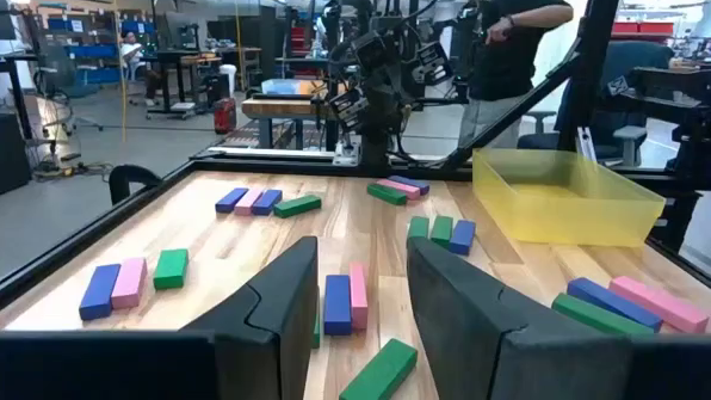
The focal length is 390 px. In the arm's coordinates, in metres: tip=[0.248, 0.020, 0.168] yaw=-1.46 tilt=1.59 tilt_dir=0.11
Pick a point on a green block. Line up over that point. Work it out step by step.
Green block: at (378, 381)
Going straight down, the gripper lands: below the picture
Gap right in the picture ≈ 0.023 m
Gap up in the picture ≈ 0.124 m
Picture right, in the arm's axes = (cos(yaw), sin(yaw)) = (cos(-1.46), sin(-1.46)) = (0.111, -0.994)
Picture up, in the arm's axes = (-sin(yaw), cos(yaw)) = (0.994, 0.111)
Move = gap right * picture right + gap up * picture up = 0.023 * (0.111, -0.994) + 0.124 * (0.994, 0.111) = (0.126, -0.009) m
Target = tip + move = (0.248, 0.020) + (0.126, -0.009) = (0.374, 0.011) m
Distance to move = sqrt(0.126^2 + (-0.009)^2) = 0.126 m
Lined up before the move (within 0.02 m)? 0.126 >= 0.02, so no
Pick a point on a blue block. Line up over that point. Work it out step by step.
Blue block: at (97, 299)
Going straight down, the gripper lands: below the picture
Gap right in the picture ≈ -0.235 m
Gap up in the picture ≈ 0.213 m
Picture right, in the arm's axes = (cos(yaw), sin(yaw)) = (cos(-1.46), sin(-1.46)) = (0.111, -0.994)
Picture up, in the arm's axes = (-sin(yaw), cos(yaw)) = (0.994, 0.111)
Move = gap right * picture right + gap up * picture up = -0.235 * (0.111, -0.994) + 0.213 * (0.994, 0.111) = (0.186, 0.257) m
Target = tip + move = (0.248, 0.020) + (0.186, 0.257) = (0.434, 0.277) m
Distance to move = sqrt(0.186^2 + 0.257^2) = 0.317 m
Lined up before the move (within 0.02 m)? 0.317 >= 0.02, so no
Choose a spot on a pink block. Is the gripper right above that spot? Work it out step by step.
Pink block: at (680, 314)
Going straight down, the gripper lands: below the picture
Gap right in the picture ≈ 0.311 m
Gap up in the picture ≈ 0.201 m
Picture right, in the arm's axes = (cos(yaw), sin(yaw)) = (cos(-1.46), sin(-1.46)) = (0.111, -0.994)
Picture up, in the arm's axes = (-sin(yaw), cos(yaw)) = (0.994, 0.111)
Move = gap right * picture right + gap up * picture up = 0.311 * (0.111, -0.994) + 0.201 * (0.994, 0.111) = (0.234, -0.287) m
Target = tip + move = (0.248, 0.020) + (0.234, -0.287) = (0.482, -0.267) m
Distance to move = sqrt(0.234^2 + (-0.287)^2) = 0.370 m
Lined up (within 0.02 m)? 0.370 >= 0.02, so no
